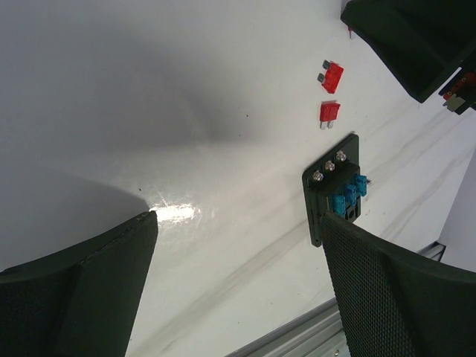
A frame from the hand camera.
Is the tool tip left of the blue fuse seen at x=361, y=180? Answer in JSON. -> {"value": true}
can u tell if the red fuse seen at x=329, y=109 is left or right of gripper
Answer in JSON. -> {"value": "right"}
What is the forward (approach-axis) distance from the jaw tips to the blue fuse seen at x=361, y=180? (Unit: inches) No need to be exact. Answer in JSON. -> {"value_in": 3}
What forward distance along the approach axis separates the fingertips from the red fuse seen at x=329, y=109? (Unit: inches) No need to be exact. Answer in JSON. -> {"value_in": 4}
